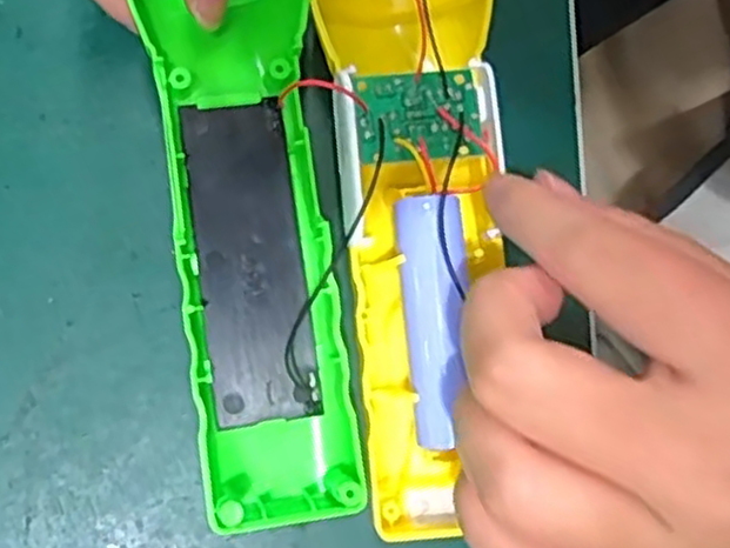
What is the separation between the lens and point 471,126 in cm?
23.4

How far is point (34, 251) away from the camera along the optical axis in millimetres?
234

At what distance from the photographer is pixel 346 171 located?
227mm

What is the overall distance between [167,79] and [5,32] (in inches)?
2.70

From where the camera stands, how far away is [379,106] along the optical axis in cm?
22.8

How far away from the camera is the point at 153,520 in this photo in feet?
0.750

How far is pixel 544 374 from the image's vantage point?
164mm

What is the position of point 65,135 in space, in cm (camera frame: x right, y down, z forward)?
(-9.5, -4.4, 24.1)

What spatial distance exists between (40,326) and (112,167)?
0.174ft

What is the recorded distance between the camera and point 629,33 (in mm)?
328

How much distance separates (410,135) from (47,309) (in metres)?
0.118

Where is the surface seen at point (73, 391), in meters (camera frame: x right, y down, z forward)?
(-0.086, 0.034, 0.230)

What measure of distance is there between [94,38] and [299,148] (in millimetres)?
80

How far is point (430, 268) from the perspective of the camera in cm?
22.1

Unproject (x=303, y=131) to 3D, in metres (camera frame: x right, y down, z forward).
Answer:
(-0.019, -0.041, 0.229)

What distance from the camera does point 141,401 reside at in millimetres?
233
